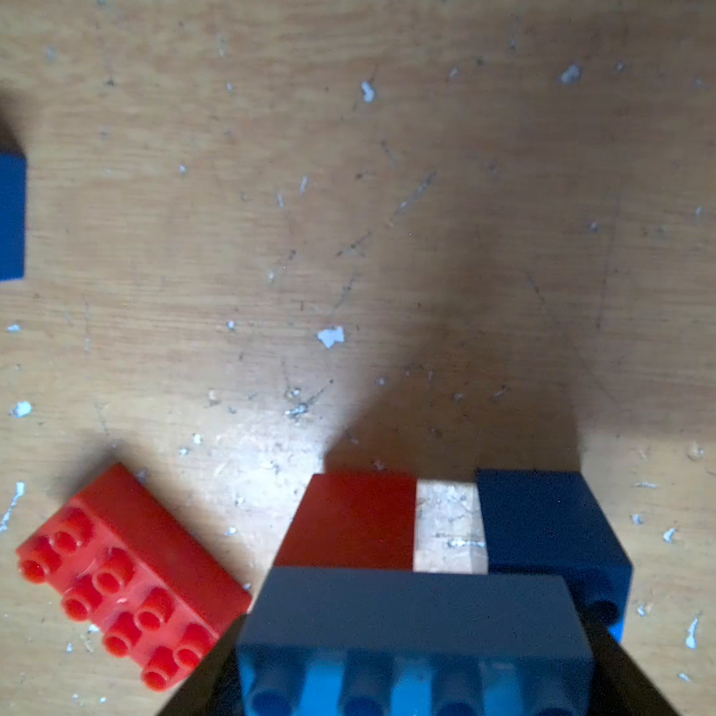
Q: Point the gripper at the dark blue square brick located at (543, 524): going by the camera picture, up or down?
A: up
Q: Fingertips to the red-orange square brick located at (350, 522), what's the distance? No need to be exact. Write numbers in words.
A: three centimetres
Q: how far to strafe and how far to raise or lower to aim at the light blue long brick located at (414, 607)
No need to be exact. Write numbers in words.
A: zero centimetres right, two centimetres up
